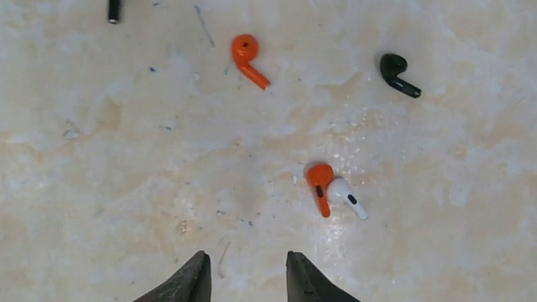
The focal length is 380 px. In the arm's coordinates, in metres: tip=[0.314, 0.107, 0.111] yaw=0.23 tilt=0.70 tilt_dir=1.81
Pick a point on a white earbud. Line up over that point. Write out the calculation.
White earbud: at (339, 191)
Where the gripper would land: (253, 213)
Gap right in the image ~ 0.053 m
Gap up in the image ~ 0.015 m
Image right, in the arm's axes = (cos(yaw), sin(yaw)) = (cos(0.23), sin(0.23)) = (0.974, 0.228)
Image up, in the arm's axes = (-sin(yaw), cos(yaw)) = (-0.228, 0.974)
Move = gap right * image right + gap up * image up = 0.053 * (0.974, 0.228) + 0.015 * (-0.228, 0.974) = (0.048, 0.027) m
New position = tip + move = (0.314, 0.107) + (0.048, 0.027) = (0.362, 0.134) m
Distance to move = sqrt(0.048**2 + 0.027**2) = 0.055 m
Lined up before moving (within 0.02 m)? 0.055 >= 0.02, so no
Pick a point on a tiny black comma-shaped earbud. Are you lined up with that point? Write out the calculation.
Tiny black comma-shaped earbud: at (393, 64)
Where the gripper would land: (253, 213)
Gap right in the image ~ 0.077 m
Gap up in the image ~ 0.089 m
Image right, in the arm's axes = (cos(yaw), sin(yaw)) = (cos(0.23), sin(0.23)) = (0.974, 0.228)
Image up, in the arm's axes = (-sin(yaw), cos(yaw)) = (-0.228, 0.974)
Move = gap right * image right + gap up * image up = 0.077 * (0.974, 0.228) + 0.089 * (-0.228, 0.974) = (0.055, 0.104) m
New position = tip + move = (0.314, 0.107) + (0.055, 0.104) = (0.369, 0.211) m
Distance to move = sqrt(0.055**2 + 0.104**2) = 0.118 m
Lined up (within 0.02 m)? 0.118 >= 0.02, so no
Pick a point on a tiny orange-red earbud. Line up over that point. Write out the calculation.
Tiny orange-red earbud: at (246, 47)
Where the gripper would land: (253, 213)
Gap right in the image ~ -0.005 m
Gap up in the image ~ 0.097 m
Image right, in the arm's axes = (cos(yaw), sin(yaw)) = (cos(0.23), sin(0.23)) = (0.974, 0.228)
Image up, in the arm's axes = (-sin(yaw), cos(yaw)) = (-0.228, 0.974)
Move = gap right * image right + gap up * image up = -0.005 * (0.974, 0.228) + 0.097 * (-0.228, 0.974) = (-0.027, 0.093) m
New position = tip + move = (0.314, 0.107) + (-0.027, 0.093) = (0.287, 0.200) m
Distance to move = sqrt((-0.027)**2 + 0.093**2) = 0.097 m
Lined up before moving (within 0.02 m)? 0.097 >= 0.02, so no
